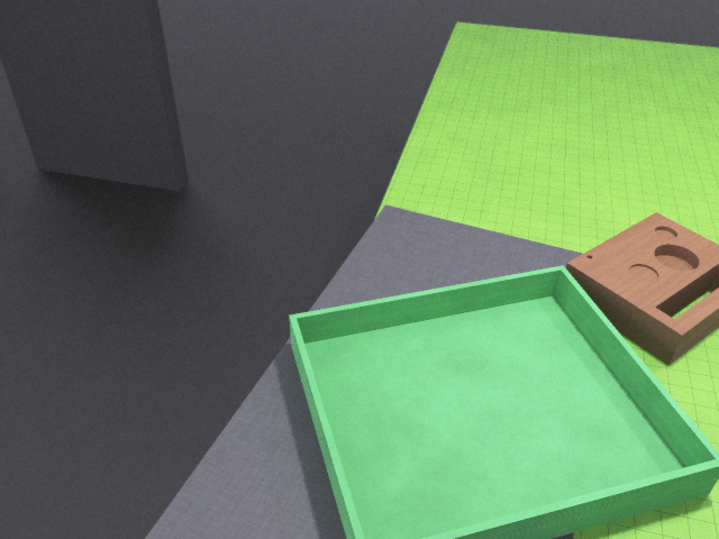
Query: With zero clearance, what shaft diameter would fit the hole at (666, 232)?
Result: 26 millimeters
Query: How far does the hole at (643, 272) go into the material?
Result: 3 millimeters
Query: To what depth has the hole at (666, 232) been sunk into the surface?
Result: 6 millimeters
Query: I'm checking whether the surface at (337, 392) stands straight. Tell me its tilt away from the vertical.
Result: 90°
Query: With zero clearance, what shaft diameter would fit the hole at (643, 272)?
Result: 32 millimeters
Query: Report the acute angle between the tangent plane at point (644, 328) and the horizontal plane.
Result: 90°
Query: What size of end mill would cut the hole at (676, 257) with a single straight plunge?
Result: 49 millimeters
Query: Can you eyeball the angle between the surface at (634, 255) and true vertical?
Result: 90°
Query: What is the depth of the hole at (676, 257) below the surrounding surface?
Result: 16 millimeters
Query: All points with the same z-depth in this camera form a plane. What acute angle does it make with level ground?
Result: 51°
